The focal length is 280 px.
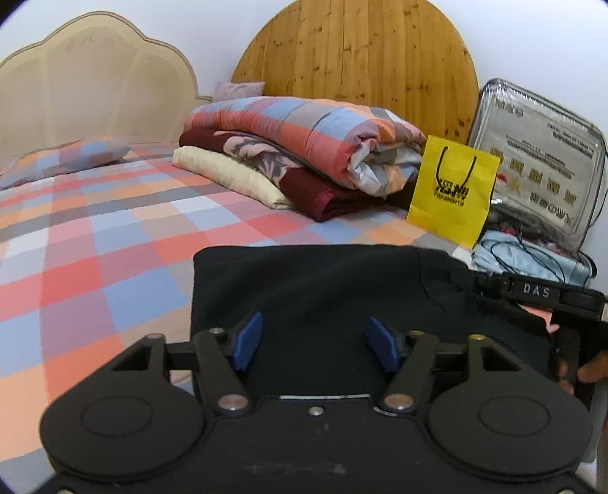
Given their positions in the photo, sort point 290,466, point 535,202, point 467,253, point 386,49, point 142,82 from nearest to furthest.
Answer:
point 290,466 < point 467,253 < point 535,202 < point 386,49 < point 142,82

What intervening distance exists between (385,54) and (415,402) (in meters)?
1.101

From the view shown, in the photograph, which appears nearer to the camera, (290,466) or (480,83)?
(290,466)

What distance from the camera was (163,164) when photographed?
0.750m

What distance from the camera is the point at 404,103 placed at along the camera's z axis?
832 millimetres

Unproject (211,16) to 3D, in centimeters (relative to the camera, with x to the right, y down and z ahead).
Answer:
(-57.3, -133.9, 115.1)

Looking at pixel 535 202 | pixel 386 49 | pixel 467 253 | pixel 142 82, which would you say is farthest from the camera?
pixel 142 82

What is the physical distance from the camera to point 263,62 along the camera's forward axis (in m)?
1.209

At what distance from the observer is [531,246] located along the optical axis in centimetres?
54.1

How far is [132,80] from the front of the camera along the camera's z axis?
1.059m

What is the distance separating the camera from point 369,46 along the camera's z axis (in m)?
0.860

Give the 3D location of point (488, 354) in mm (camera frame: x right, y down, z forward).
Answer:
(62, 37, 77)

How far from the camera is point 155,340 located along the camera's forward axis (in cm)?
8.5

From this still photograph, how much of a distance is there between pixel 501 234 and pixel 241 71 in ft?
4.785

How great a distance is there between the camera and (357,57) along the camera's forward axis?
2.960 ft

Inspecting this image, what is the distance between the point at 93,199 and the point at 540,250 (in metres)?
1.011

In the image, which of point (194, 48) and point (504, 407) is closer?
point (504, 407)

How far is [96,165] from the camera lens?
2.130 feet

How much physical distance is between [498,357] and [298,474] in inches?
2.89

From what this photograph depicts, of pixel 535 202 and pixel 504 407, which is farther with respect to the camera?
pixel 535 202

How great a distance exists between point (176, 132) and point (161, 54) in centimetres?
49.0

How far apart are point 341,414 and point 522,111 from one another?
0.929m

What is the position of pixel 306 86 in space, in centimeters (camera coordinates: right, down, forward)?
(-1.3, -68.4, 106.9)
